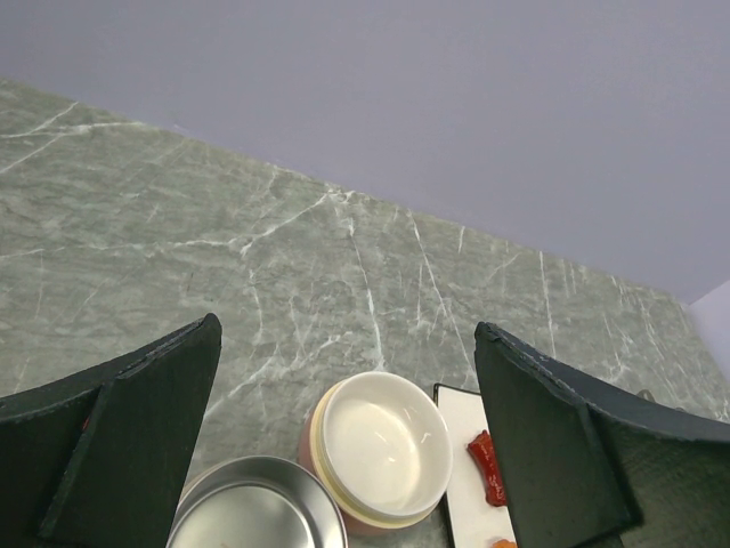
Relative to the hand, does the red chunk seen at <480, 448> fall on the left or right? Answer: Right
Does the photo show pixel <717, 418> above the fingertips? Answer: No
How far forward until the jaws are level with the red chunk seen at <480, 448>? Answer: 5.5 cm
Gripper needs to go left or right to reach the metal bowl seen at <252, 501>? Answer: Left
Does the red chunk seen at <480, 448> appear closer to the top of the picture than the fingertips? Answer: No
